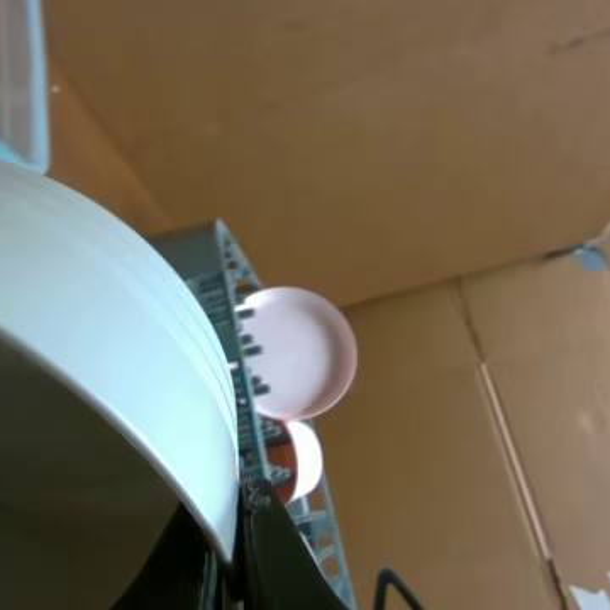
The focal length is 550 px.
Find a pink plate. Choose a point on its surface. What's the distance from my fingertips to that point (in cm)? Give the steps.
Where the fingertips would meet: pixel (226, 501), depth ~ 9.5 cm
Pink plate: pixel (304, 363), depth ~ 75.3 cm
Forward = object depth - fingertip depth = 75.3 - 9.5 = 65.8 cm
Right of the fingertips ~ 9.9 cm
Down from the fingertips ~ 4.4 cm
Distance = sqrt(forward**2 + right**2 + down**2) = sqrt(65.8**2 + 9.9**2 + 4.4**2) = 66.7 cm
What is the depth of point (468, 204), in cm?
93.4
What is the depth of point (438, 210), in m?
0.942
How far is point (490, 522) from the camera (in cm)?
104.6
